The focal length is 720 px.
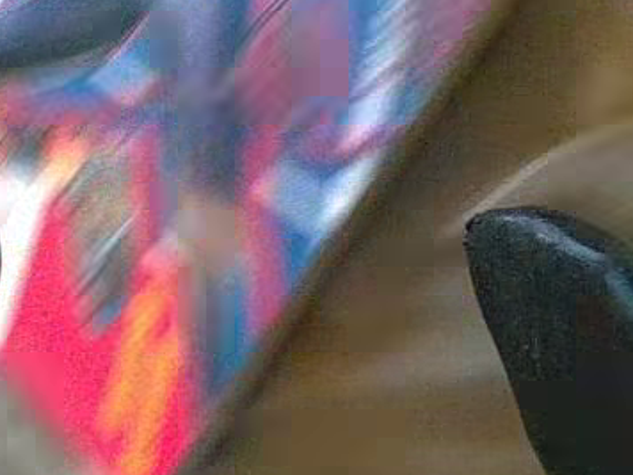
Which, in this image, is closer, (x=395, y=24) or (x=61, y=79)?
(x=395, y=24)

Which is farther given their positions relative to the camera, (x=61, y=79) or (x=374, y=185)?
(x=61, y=79)

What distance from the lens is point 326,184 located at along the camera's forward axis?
12.2 cm

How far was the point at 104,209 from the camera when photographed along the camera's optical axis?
0.464 feet

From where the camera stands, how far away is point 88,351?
0.140 m

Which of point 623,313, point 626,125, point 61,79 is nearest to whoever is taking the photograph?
point 623,313

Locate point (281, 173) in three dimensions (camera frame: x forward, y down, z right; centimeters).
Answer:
(12.5, -1.1, -0.6)

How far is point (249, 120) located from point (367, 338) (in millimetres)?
45

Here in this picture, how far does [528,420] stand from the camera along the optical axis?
9.4cm

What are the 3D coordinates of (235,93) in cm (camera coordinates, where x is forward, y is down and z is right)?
(13.1, -2.7, -1.5)

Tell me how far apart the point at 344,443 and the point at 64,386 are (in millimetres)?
57

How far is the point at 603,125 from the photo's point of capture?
120mm

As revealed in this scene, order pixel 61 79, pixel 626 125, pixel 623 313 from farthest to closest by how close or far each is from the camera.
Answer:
pixel 61 79, pixel 626 125, pixel 623 313

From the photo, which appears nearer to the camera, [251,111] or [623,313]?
[623,313]

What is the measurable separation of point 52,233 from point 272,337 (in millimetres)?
55

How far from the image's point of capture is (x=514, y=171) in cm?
12.3

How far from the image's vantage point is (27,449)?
0.505ft

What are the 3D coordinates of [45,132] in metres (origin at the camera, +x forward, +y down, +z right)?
(0.150, -0.023, -0.060)

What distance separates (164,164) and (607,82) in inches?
3.12

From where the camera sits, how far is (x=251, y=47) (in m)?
0.131

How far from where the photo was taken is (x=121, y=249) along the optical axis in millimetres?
139

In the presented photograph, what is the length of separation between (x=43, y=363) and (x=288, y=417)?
5.3 centimetres
